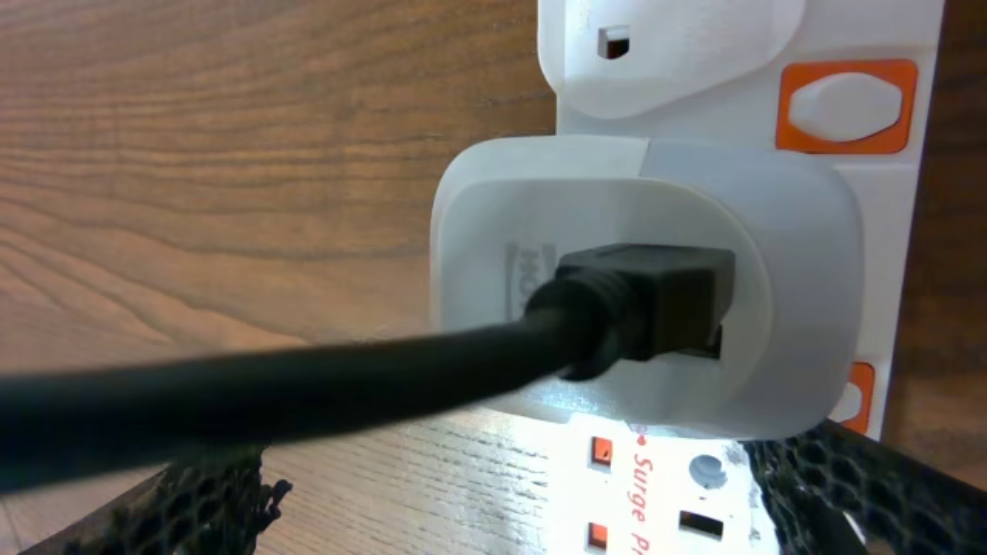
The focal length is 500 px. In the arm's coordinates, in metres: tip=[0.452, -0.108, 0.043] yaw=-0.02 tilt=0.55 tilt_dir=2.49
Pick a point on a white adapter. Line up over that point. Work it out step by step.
White adapter: at (543, 198)
Where the gripper would land: (575, 376)
Offset right in the image ≈ 0.012 m (measured parallel to the ground, though from here the point appears left of the landing spot)
Offset up in the image ≈ 0.048 m
Image right, in the arm's axes = (cos(yaw), sin(yaw)) = (cos(-0.02), sin(-0.02)) = (1.000, -0.020)
Image up, in the arm's axes = (-sin(yaw), cos(yaw)) = (0.020, 1.000)
Move = offset right × image right + offset up × image up = 0.012 × (1.000, -0.020) + 0.048 × (0.020, 1.000) = (0.013, 0.048) m
Target = tip + move = (0.452, -0.108) + (0.013, 0.048) = (0.465, -0.060) m
Length of the move = √(0.013² + 0.048²) = 0.050 m
Lined up before the move (within 0.02 m)? 0.050 ≥ 0.02, so no
